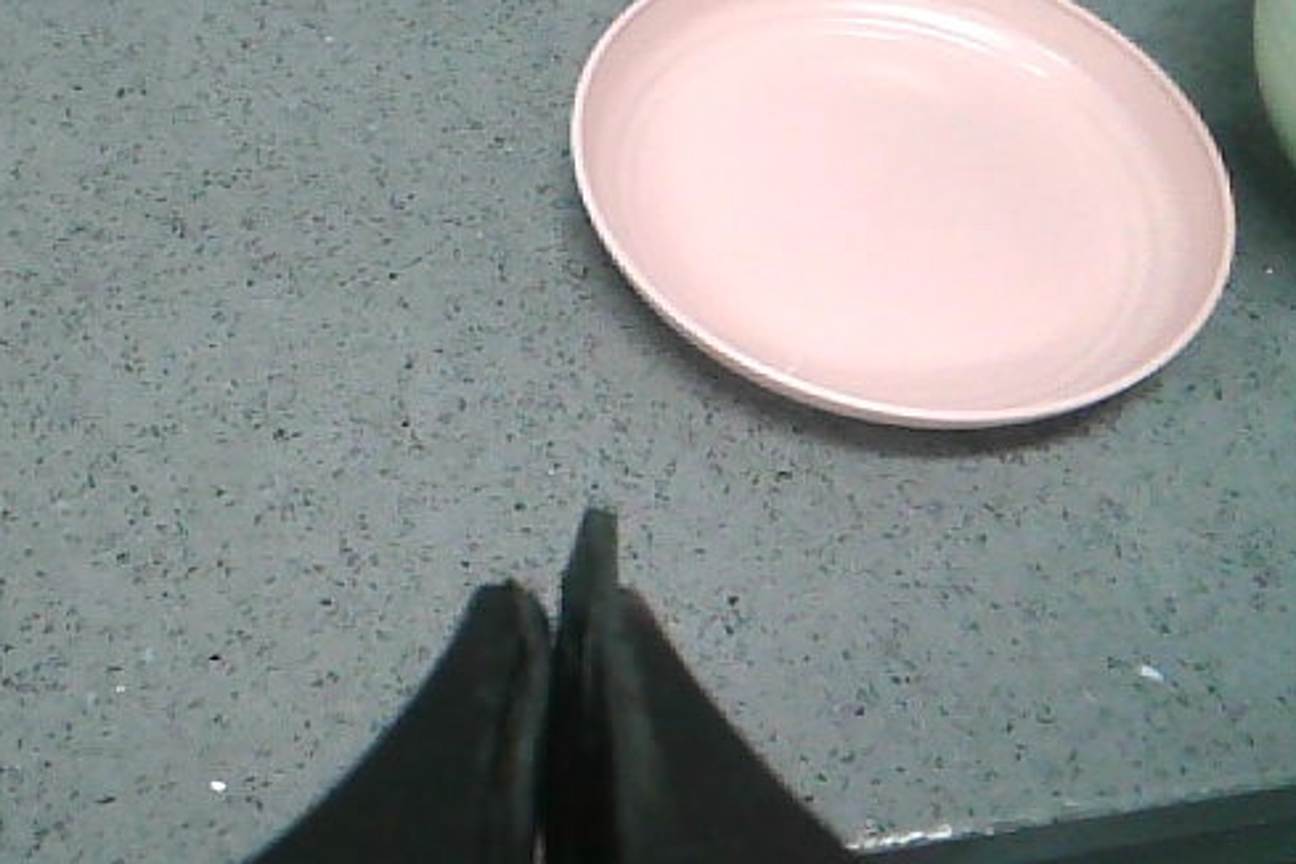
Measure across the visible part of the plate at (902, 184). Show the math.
Physical size ~ 19.3 cm
Edge pixels: (576, 103), (1227, 266)
Apparent size = sqrt((1227 - 576)**2 + (266 - 103)**2) = 671 px
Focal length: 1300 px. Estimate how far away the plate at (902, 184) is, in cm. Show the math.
Distance from the camera = focal length * physical size / apparent size = 1300 * 19.3 / 671 = 37.4 cm
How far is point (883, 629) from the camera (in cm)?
32.9
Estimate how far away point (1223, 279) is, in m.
0.366
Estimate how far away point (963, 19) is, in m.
0.444
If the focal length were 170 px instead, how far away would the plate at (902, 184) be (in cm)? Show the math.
Distance from the camera = focal length * physical size / apparent size = 170 * 19.3 / 671 = 4.9 cm
